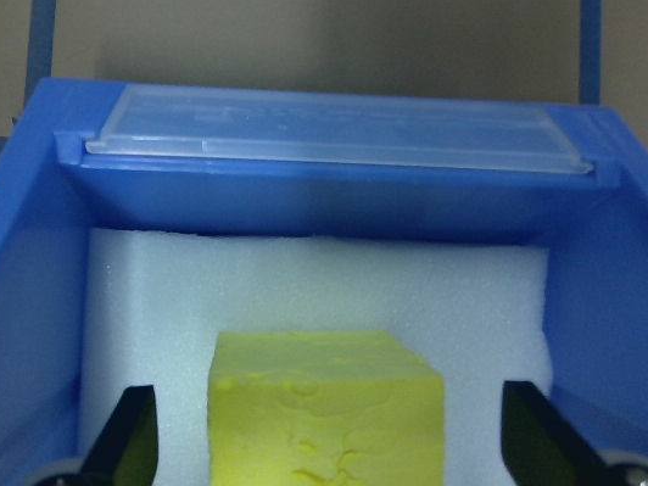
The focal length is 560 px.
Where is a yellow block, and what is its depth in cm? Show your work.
Location: (311, 407)
Edges: (208, 408), (442, 408)
Apparent span = 442 - 208 = 234 px
Real span: about 6.3 cm
Distance = focal length * real span / apparent span = 560 * 6.3 / 234 = 15.1 cm
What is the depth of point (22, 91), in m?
0.237
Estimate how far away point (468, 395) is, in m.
0.214
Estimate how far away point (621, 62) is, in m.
0.255
